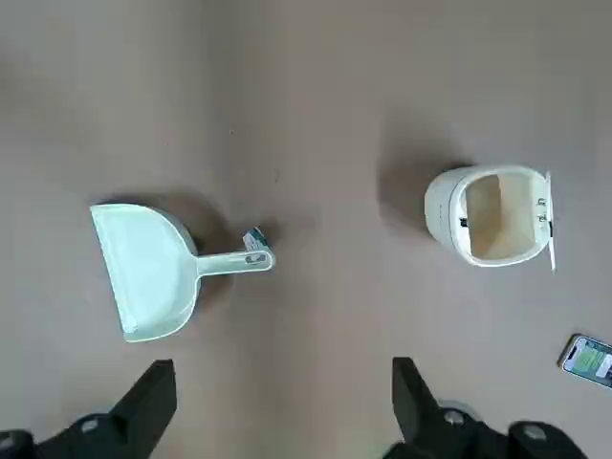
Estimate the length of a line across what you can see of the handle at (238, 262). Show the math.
Actual size ≈ 11.6 cm
Edge pixels: (197, 266), (273, 259)
Size in pixels = √((273 - 197)² + (266 - 259)²) = 76 px
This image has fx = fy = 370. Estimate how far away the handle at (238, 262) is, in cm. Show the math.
Depth = focal length · actual size / size in pixels = 370 · 11.6 / 76 = 56.5 cm
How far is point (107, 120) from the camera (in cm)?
57.5
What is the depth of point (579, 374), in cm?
65.0
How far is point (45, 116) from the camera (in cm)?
57.2
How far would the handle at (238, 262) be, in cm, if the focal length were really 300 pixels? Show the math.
Depth = focal length · actual size / size in pixels = 300 · 11.6 / 76 = 45.8 cm
